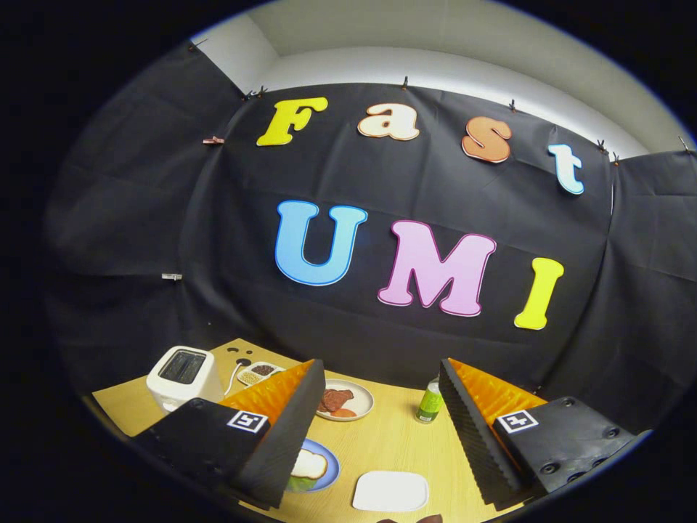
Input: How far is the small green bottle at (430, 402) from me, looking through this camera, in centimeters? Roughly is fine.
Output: 47 cm or so.
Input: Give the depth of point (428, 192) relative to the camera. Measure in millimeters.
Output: It's 725 mm away.
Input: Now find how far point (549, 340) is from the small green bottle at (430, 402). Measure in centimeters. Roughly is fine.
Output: That's roughly 56 cm.
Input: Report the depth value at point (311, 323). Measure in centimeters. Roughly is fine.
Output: Looks like 83 cm.
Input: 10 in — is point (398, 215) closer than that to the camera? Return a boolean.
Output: false
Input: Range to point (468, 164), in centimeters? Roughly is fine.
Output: 69 cm or so.
